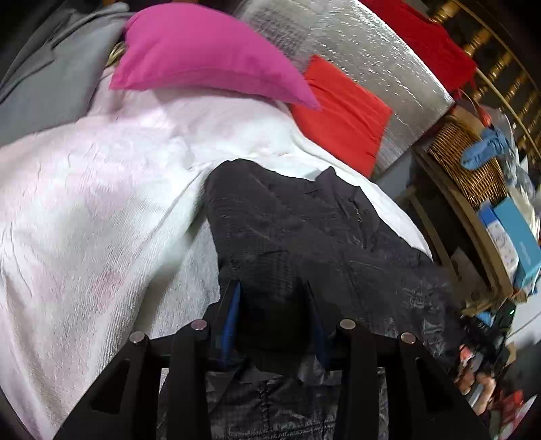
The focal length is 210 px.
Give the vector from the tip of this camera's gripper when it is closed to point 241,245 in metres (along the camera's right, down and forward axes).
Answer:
(-0.020, -0.025, 0.015)

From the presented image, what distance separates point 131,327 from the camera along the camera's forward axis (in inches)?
4.33

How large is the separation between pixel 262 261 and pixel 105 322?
4.86 inches

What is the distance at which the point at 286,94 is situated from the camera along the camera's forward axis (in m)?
0.334

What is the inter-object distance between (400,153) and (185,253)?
1026mm

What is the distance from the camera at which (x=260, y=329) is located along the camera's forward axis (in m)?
0.115

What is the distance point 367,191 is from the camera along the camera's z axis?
538 millimetres

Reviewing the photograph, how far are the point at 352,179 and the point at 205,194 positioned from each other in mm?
453

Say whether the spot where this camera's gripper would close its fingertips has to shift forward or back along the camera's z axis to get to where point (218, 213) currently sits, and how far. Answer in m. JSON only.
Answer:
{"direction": "forward", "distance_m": 0.041}

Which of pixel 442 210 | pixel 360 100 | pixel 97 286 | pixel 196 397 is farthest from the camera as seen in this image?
pixel 442 210

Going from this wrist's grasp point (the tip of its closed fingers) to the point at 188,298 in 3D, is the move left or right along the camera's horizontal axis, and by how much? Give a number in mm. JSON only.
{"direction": "left", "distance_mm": 66}

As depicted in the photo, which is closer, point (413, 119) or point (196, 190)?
point (196, 190)

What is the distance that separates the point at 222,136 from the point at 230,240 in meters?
0.266

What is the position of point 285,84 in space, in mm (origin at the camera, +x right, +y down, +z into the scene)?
(27, -270, 310)

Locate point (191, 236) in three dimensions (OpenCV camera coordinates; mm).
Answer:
(-75, 4, 187)

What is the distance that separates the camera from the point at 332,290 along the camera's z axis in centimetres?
15.2

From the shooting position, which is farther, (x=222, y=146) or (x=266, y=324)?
(x=222, y=146)

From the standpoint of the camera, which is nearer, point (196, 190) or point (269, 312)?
point (269, 312)

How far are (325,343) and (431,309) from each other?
0.900 feet

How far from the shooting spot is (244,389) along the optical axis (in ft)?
0.390

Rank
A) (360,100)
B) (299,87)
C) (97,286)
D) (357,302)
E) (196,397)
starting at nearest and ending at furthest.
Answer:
(196,397) → (97,286) → (357,302) → (299,87) → (360,100)

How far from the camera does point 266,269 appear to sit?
13.2 centimetres

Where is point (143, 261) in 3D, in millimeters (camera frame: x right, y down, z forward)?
(-96, 22, 135)

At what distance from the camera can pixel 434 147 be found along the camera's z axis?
0.609 meters

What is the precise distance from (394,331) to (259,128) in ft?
1.288

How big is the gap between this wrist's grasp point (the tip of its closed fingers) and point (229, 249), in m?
0.039

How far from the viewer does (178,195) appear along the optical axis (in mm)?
202
